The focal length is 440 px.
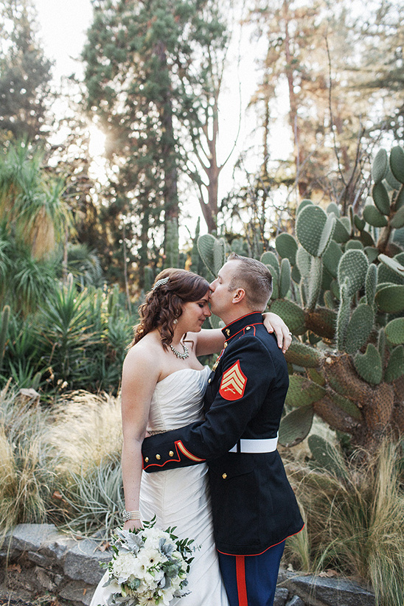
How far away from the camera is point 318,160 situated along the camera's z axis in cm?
1469

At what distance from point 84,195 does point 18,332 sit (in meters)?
10.8

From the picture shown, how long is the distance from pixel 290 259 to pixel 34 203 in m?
5.50

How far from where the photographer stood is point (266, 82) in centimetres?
1376

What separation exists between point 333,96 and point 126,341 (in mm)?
10749

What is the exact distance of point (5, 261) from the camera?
758 centimetres

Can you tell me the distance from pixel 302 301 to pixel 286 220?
206 cm

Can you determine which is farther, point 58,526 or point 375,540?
point 58,526

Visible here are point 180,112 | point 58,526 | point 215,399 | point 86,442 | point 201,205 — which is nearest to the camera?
point 215,399

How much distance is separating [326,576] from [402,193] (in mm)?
2978

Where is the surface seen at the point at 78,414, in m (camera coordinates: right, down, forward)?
(-1.29, 1.17, 4.62)

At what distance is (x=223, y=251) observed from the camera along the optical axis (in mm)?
3639

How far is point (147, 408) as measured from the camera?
175 cm

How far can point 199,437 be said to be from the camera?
1.59 metres

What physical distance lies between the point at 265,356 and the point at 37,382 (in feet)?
15.0

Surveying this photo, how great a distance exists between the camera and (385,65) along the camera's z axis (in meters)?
13.2

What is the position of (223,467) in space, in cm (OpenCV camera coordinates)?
(8, 66, 177)

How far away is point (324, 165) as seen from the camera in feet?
47.8

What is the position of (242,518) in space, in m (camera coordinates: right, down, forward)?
(0.16, 0.82, 1.69)

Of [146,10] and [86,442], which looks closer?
[86,442]

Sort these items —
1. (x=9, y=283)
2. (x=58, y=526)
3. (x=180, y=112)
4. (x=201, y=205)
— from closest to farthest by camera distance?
(x=58, y=526), (x=9, y=283), (x=201, y=205), (x=180, y=112)

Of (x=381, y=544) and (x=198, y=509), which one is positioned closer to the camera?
(x=198, y=509)

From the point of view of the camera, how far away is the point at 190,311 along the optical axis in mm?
1956
